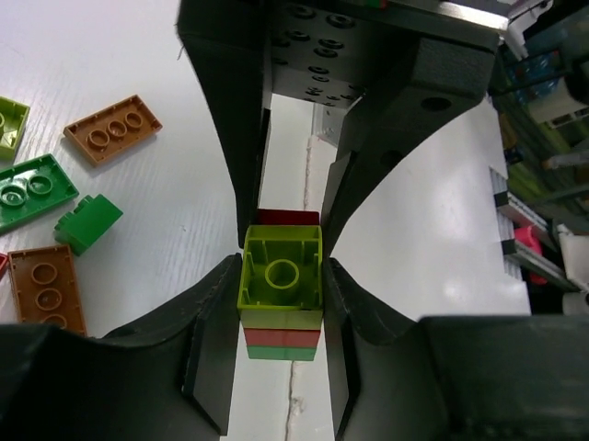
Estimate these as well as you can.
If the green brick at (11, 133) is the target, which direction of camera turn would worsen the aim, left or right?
right
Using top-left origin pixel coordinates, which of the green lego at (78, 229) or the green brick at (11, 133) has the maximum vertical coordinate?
the green lego
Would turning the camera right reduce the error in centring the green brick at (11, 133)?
no
